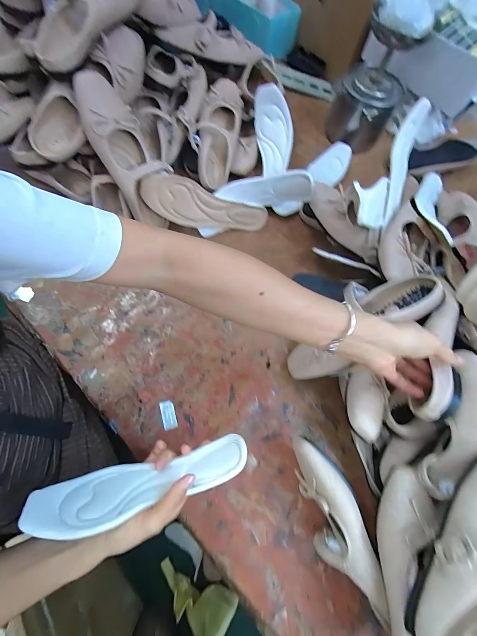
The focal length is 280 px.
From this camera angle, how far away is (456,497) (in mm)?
301

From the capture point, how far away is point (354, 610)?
1.213 ft

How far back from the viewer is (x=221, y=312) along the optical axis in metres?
0.29

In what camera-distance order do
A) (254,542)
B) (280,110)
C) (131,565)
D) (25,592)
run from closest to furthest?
(25,592), (254,542), (280,110), (131,565)

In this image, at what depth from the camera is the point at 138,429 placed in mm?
422

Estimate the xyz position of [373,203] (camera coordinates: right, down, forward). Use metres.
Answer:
(0.213, -0.180, 0.437)

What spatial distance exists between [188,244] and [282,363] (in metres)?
0.29

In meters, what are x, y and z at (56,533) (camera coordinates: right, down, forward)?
(-0.174, 0.206, 0.264)

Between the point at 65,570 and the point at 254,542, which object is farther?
the point at 254,542

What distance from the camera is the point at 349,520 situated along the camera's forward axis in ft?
1.08

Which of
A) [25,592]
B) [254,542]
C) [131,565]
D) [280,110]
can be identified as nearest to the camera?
[25,592]

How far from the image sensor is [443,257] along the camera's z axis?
19.25 inches

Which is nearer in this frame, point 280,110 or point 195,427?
point 195,427

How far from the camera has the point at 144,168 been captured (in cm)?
47.4

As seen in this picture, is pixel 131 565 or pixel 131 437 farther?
pixel 131 565

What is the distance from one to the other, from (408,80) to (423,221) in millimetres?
369

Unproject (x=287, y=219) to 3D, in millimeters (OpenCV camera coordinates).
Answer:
(104, -209, 584)

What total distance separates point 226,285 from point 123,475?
265 mm

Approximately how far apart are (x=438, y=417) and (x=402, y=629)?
21.9 cm

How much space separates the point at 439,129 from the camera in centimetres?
66.7

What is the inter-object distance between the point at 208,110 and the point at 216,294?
526mm

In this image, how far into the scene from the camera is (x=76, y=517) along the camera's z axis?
28.0cm

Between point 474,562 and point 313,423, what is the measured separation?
218 mm
